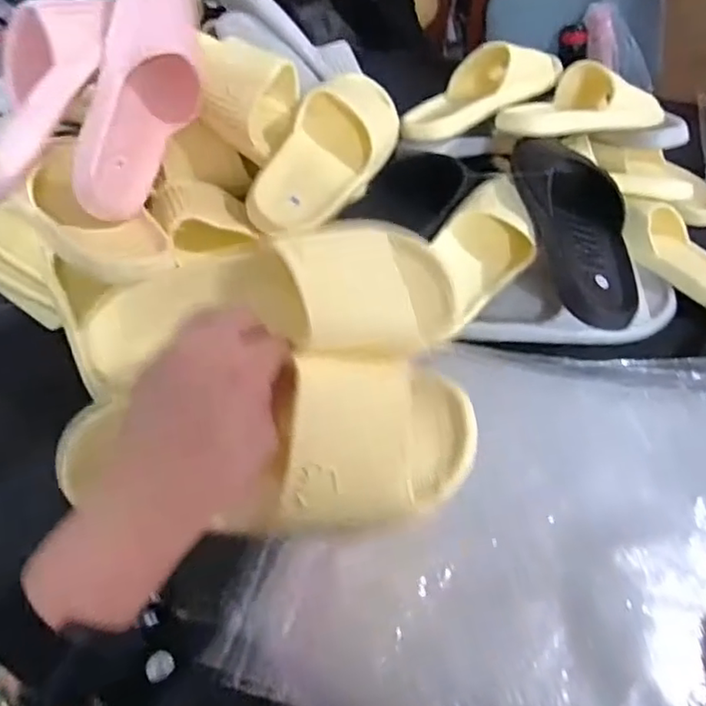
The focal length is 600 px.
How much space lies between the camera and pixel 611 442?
514 mm

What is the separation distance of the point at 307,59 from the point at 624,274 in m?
0.48

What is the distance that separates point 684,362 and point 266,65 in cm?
51.5

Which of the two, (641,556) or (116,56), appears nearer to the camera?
(641,556)

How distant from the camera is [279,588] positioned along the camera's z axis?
1.535ft

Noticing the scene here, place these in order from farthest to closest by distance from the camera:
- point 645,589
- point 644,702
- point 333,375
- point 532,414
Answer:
1. point 532,414
2. point 645,589
3. point 644,702
4. point 333,375

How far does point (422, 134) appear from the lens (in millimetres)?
698

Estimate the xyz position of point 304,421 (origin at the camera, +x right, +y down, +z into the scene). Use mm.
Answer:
(-25, 37, 353)

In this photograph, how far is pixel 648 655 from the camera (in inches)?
16.83

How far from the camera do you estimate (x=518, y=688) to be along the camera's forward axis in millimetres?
417

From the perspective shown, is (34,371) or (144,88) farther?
(34,371)

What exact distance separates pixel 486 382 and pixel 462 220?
0.19 m

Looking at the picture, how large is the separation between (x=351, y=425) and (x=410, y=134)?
45.7 cm

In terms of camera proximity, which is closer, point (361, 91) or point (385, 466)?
point (385, 466)

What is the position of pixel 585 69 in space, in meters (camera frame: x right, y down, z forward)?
(0.288, -0.352, 0.694)

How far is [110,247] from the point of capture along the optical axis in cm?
52.1

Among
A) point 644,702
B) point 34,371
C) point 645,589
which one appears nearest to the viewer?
point 644,702

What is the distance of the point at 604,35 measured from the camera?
138.9 cm

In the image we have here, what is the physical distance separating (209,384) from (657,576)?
37.4cm

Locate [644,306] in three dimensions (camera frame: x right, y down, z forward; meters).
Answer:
(0.313, -0.050, 0.606)

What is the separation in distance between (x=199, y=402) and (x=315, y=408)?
0.204ft

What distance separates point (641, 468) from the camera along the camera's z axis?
502 millimetres

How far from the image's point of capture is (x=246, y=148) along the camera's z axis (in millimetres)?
641
